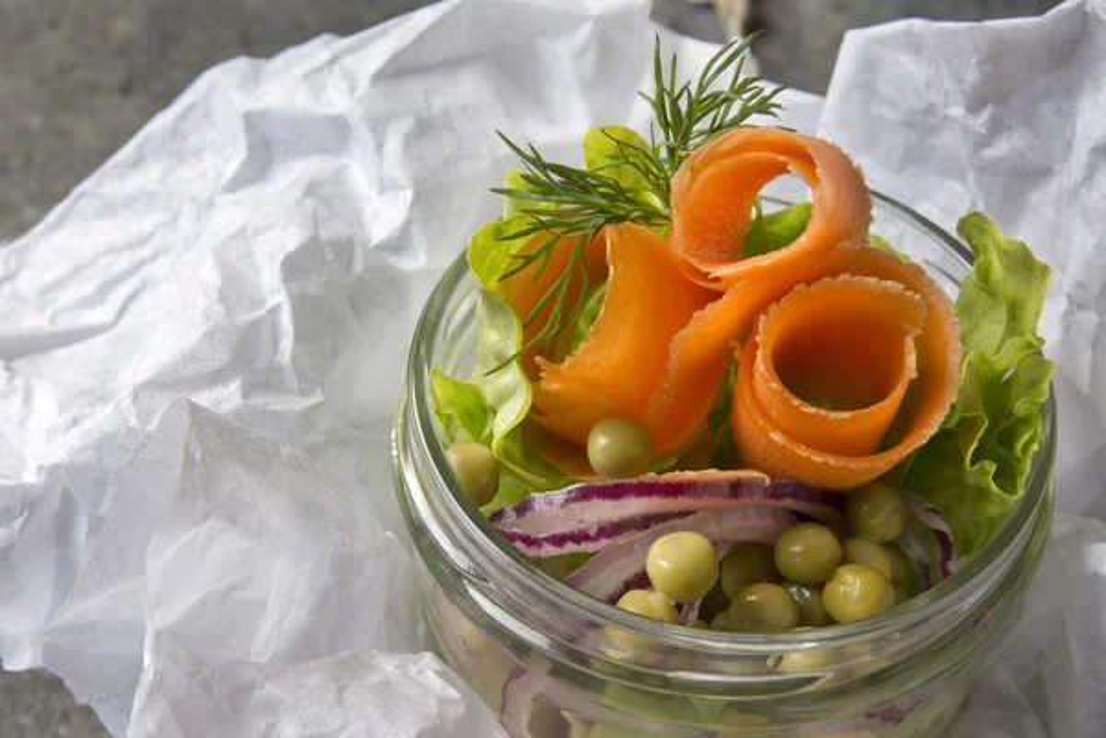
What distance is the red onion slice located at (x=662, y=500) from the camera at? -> Somewhere near 273 mm.
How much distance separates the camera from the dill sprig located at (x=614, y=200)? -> Roughly 284 mm.
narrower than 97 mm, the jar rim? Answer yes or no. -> Yes
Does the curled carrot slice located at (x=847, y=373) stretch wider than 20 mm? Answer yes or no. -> Yes
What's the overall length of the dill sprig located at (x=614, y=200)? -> Probably 56 mm.
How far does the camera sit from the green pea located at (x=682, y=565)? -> The depth is 264 mm.
